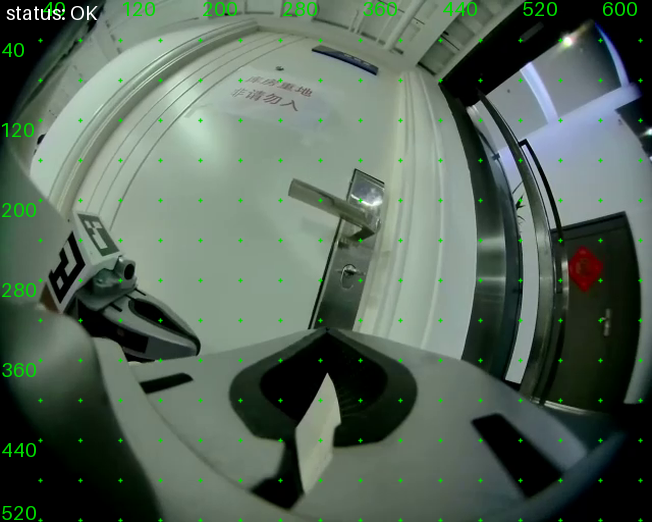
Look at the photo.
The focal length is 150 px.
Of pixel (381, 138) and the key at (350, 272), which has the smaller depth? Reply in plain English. Should be the key at (350, 272).
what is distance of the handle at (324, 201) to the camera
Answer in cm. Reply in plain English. The camera is 18.4cm from the handle at (324, 201).
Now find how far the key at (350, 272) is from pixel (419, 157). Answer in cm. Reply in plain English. I'd say 31.6cm.
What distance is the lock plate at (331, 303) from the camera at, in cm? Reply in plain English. Somewhere near 23.3cm.
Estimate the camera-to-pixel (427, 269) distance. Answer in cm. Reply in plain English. 23.9cm.
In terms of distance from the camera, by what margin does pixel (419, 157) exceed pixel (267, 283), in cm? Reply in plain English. The gap is 6.9cm.
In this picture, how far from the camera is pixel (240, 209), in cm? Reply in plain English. Estimated at 22.2cm.
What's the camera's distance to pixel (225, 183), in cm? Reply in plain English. About 21.8cm from the camera.
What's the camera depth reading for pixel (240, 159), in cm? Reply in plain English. It's roughly 22.8cm from the lens.
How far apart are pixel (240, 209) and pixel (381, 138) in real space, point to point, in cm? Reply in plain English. Approximately 37.1cm.
